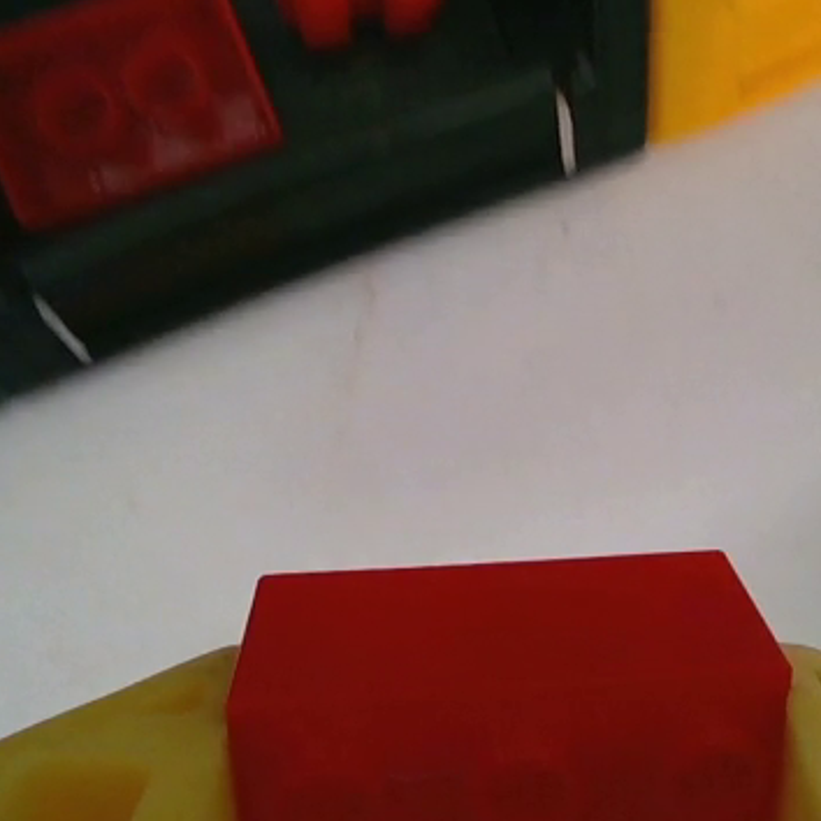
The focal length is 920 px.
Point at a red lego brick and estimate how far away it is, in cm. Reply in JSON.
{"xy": [488, 743], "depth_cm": 7.3}
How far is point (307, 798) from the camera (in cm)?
7.4
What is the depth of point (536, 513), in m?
0.199
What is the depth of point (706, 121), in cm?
16.5
